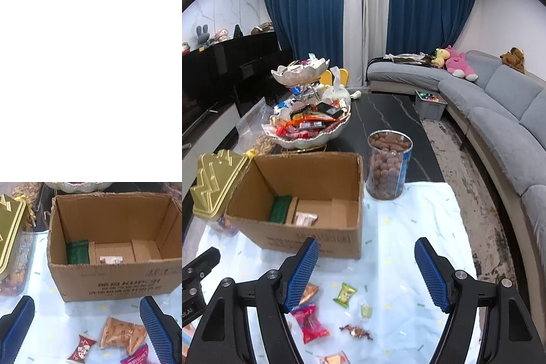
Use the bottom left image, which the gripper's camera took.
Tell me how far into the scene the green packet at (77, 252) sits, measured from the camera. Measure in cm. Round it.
approximately 38 centimetres

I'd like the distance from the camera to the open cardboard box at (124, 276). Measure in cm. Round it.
approximately 24 centimetres

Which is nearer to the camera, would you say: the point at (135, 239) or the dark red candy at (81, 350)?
the dark red candy at (81, 350)

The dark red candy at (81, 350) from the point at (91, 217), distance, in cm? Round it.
approximately 25 centimetres

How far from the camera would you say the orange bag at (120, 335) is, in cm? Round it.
approximately 28 centimetres

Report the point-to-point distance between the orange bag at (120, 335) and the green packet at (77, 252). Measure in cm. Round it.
approximately 20 centimetres

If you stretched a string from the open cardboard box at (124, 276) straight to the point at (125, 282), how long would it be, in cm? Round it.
approximately 2 centimetres

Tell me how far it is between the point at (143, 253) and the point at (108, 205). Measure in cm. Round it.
approximately 15 centimetres

